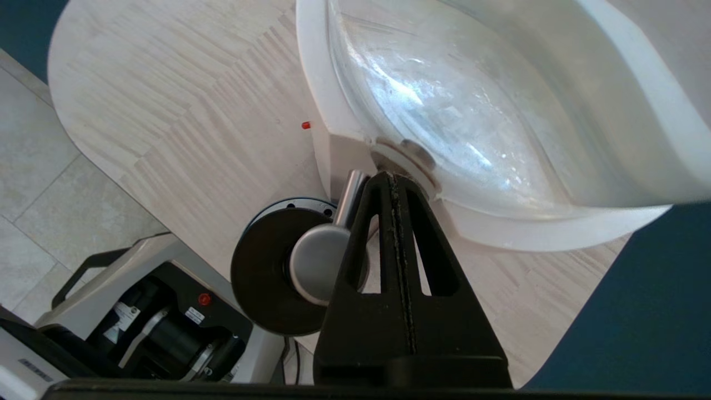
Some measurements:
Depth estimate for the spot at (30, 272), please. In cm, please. 111.8
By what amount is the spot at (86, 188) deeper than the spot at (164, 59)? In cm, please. 77.0
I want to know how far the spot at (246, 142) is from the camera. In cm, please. 37.7
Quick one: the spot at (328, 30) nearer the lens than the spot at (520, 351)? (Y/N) Y
